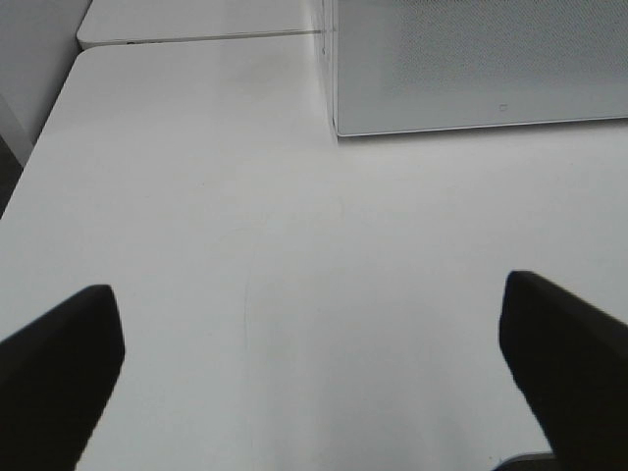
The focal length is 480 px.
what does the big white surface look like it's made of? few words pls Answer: Smooth painted or laminated board
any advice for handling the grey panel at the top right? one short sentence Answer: Approach it slowly and touch it lightly so you don't scratch or dent its face.
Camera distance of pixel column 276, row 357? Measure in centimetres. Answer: 37.7 centimetres
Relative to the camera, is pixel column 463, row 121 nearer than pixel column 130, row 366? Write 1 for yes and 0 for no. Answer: 0
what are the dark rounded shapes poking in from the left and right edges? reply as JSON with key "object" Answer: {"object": "gripper fingers"}
